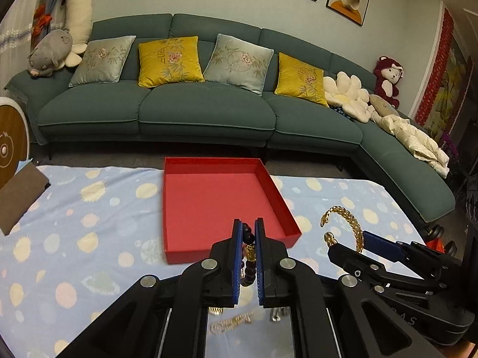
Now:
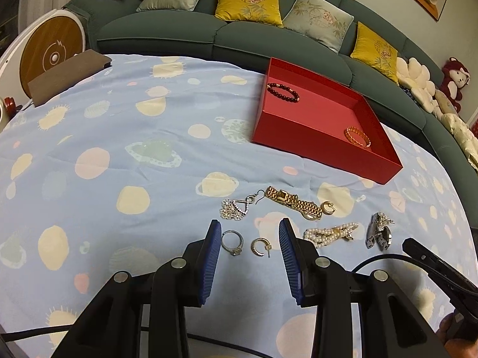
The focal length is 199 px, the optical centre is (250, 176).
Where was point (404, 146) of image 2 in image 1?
[326, 193]
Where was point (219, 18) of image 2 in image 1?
[142, 86]
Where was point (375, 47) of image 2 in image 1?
[298, 76]
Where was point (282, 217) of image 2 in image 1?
hidden
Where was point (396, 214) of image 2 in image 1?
hidden
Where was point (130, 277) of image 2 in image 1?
on the gripper
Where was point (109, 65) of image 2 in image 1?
[48, 184]
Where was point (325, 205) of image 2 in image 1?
hidden
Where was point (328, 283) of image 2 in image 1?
on the gripper
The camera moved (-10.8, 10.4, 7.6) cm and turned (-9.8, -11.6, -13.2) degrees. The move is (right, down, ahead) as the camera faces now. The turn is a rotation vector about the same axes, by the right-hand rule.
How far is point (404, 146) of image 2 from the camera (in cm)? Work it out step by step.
Same point in image 1: (326, 193)
Lens distortion: too large to triangulate
Estimated depth ≈ 42.4 cm
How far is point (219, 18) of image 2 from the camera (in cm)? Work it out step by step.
Same point in image 1: (142, 86)
Lens distortion: too large to triangulate
Estimated depth ≈ 85.6 cm
